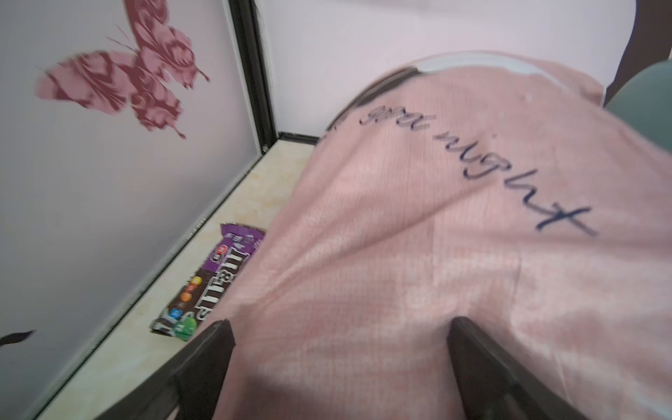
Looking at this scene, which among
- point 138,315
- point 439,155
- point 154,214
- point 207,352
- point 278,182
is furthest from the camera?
point 278,182

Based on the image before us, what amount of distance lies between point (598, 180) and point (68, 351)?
471mm

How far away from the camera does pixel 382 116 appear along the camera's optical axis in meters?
0.174

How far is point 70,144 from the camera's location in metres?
0.229

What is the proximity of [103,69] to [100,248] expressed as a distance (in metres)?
0.183

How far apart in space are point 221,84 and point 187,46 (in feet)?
0.242

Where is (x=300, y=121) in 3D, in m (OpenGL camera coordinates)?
(-0.077, 0.165, -0.495)

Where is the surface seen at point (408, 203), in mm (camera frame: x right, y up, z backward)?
(37, 1, -121)

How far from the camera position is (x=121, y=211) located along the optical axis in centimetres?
28.5

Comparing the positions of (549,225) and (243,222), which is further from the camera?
(243,222)

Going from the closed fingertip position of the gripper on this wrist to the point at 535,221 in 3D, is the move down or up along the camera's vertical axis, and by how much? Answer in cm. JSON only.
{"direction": "up", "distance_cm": 4.4}

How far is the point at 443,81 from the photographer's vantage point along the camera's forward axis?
0.188m

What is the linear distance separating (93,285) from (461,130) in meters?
0.401

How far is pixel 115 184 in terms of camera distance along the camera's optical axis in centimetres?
27.4

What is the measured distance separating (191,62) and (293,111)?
19.2cm

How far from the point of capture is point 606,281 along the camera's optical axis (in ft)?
0.258

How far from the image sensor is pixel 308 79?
0.443 meters

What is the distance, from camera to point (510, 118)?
14.7 centimetres

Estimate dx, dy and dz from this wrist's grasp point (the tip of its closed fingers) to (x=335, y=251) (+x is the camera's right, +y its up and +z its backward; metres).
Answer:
(-0.001, 0.030, -0.017)

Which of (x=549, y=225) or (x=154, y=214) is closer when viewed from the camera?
(x=549, y=225)

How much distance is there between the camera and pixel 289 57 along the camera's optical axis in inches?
16.90

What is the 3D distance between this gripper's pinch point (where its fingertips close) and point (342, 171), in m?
0.087

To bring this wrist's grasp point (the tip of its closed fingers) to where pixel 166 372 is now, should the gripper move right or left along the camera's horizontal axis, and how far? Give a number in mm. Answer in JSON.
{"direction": "left", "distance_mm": 48}

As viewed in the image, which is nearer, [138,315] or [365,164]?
[365,164]

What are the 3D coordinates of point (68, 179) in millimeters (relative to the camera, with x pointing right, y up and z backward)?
(-267, 24, -233)

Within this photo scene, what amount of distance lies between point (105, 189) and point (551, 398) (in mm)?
383

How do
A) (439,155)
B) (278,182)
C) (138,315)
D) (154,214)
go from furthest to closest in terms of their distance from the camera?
(278,182) → (154,214) → (138,315) → (439,155)
